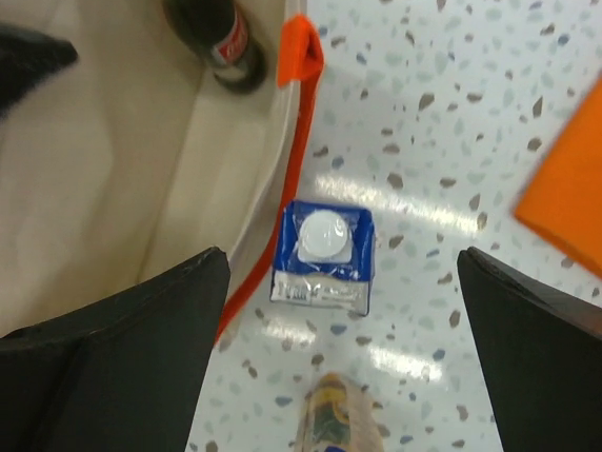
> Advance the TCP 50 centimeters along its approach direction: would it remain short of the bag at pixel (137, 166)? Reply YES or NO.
NO
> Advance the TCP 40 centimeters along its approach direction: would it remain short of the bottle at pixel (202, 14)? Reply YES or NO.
NO
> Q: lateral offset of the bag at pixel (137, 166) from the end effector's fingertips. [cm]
left: 19.3
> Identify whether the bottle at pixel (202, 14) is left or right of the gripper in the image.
left
